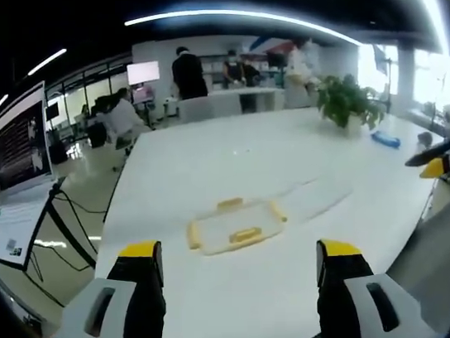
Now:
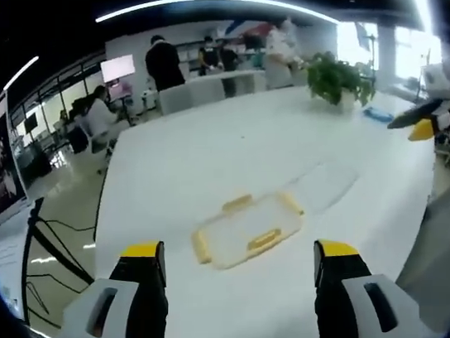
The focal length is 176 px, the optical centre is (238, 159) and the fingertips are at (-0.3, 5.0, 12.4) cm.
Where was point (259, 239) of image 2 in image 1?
[240, 233]
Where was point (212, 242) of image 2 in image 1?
[203, 233]
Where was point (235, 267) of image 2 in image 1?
[218, 254]
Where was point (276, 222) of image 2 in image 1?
[260, 224]
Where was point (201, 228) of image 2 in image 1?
[195, 221]
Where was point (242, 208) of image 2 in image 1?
[233, 209]
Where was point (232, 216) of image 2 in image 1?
[223, 215]
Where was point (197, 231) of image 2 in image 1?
[191, 223]
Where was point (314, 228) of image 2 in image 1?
[294, 234]
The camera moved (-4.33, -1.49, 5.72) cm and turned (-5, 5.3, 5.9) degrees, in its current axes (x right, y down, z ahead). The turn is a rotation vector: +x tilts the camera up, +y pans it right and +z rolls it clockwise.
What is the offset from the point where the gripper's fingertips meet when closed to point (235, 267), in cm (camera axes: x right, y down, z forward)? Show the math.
In image 1: (218, 254)
Lens distortion: too large to triangulate
Depth by eye ≈ 23.8 cm
Right of the camera ≈ -0.6 cm
Down from the camera ≈ 16.7 cm
From the fingertips = (right, down, depth) − fingertips = (-0.6, 16.7, 23.8) − (-0.3, 5.0, 12.4) = (-0.3, 11.7, 11.4) cm
Between the fingers? no
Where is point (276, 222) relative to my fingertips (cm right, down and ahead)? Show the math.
In image 1: (260, 224)
Lens distortion: small
With the camera's turn undone = (260, 224) rotated by (5, -5.3, -5.9) degrees = (249, 205)
Disparity in x = 249 − 276 = -27 px
Pixels from centre = 249 − 238 = 11 px
Depth = (focal length × move right − pixels from centre × move ahead) / disparity = (176 × (-4.33) − 11 × 5.72) / (-27) = (-762.08 − 62.92) / (-27) = -825 / (-27) = 30.6 cm
Right of the camera ≈ 7.0 cm
Down from the camera ≈ 11.6 cm
From the fingertips = (right, down, depth) − fingertips = (7.0, 11.6, 30.6) − (-0.3, 5.0, 12.4) = (7.3, 6.6, 18.2) cm
Between the fingers? no
